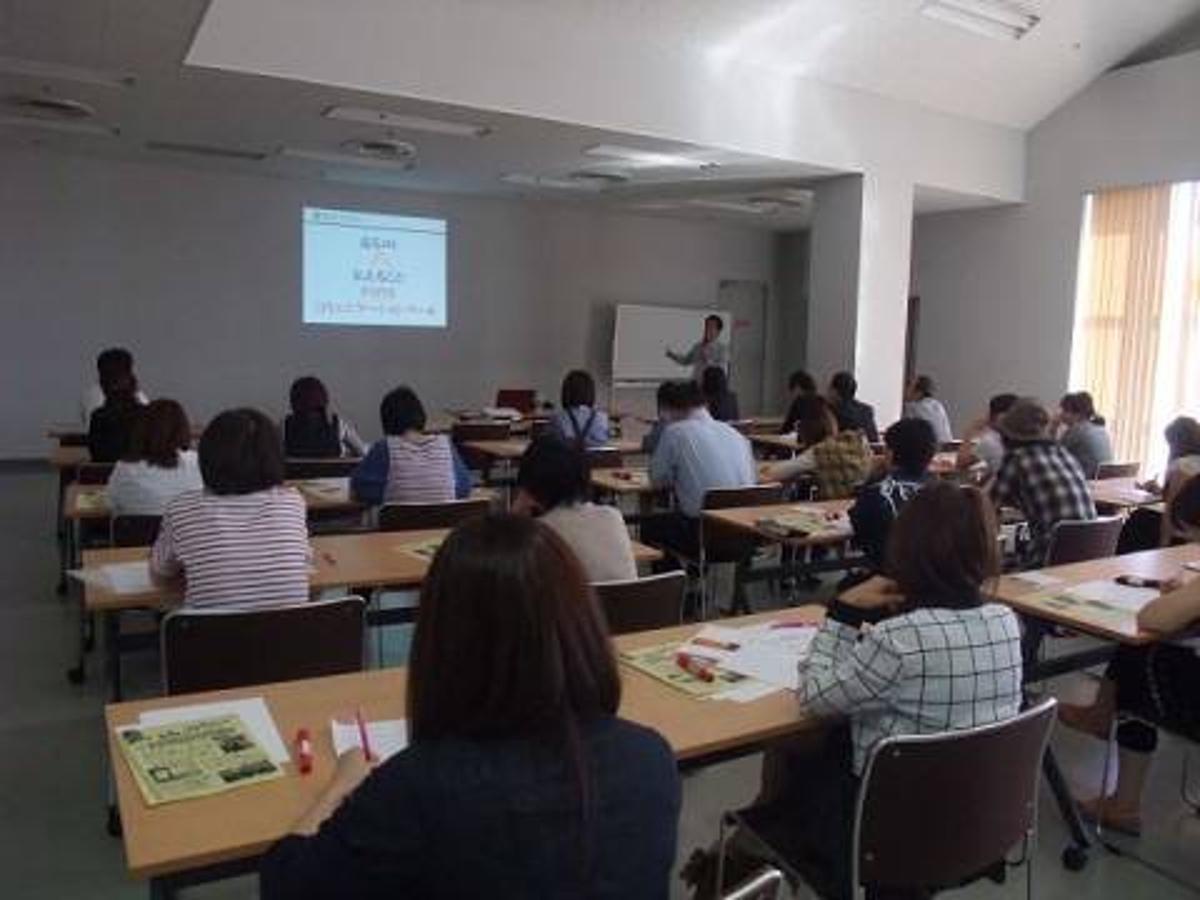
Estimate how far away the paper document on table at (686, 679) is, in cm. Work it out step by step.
Edge pixels: (620, 655), (742, 680)
Physical span ≈ 29.0 cm
Span in pixels = √((742 - 620)² + (680 - 655)²) = 125 px
Focal length ≈ 960 px
Distance from the camera = focal length · physical span / span in pixels = 960 · 29.0 / 125 = 222.7 cm
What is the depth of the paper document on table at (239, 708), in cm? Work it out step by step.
Edge pixels: (139, 714), (290, 756)
Physical span ≈ 31.0 cm
Span in pixels = √((290 - 139)² + (756 - 714)²) = 157 px
Distance from the camera = focal length · physical span / span in pixels = 960 · 31.0 / 157 = 189.6 cm
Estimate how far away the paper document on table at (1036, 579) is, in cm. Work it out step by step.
Edge pixels: (1000, 577), (1064, 582)
Physical span ≈ 21.6 cm
Span in pixels = √((1064 - 1000)² + (582 - 577)²) = 64 px
Distance from the camera = focal length · physical span / span in pixels = 960 · 21.6 / 64 = 324.0 cm
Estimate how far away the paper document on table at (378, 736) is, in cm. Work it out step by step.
Edge pixels: (331, 740), (407, 740)
Physical span ≈ 14.5 cm
Span in pixels = 407 - 331 = 76 px
Distance from the camera = focal length · physical span / span in pixels = 960 · 14.5 / 76 = 183.2 cm
